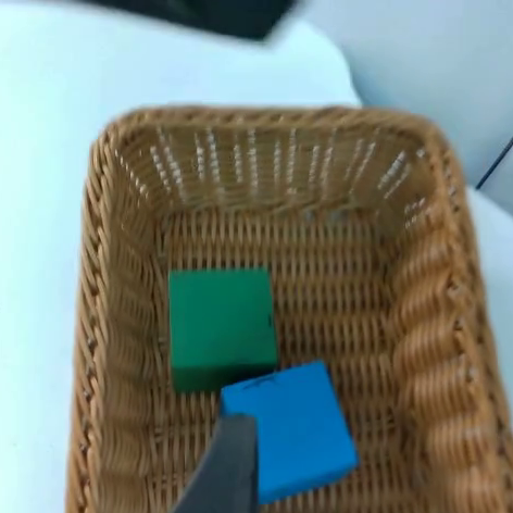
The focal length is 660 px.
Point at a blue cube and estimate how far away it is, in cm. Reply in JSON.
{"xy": [297, 429], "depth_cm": 29.6}
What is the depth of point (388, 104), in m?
0.463
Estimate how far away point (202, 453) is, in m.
0.345
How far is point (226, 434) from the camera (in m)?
0.106
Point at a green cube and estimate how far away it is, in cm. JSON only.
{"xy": [222, 326], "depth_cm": 31.3}
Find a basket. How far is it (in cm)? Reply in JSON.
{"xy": [123, 326], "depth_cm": 33.1}
